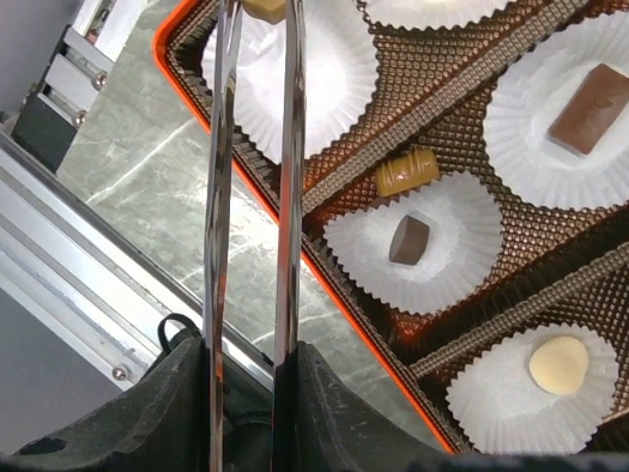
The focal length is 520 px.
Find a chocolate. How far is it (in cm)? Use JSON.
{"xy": [605, 92], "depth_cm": 23.5}
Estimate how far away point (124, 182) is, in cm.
33.4
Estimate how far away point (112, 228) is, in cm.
35.1
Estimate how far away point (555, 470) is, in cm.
3.3
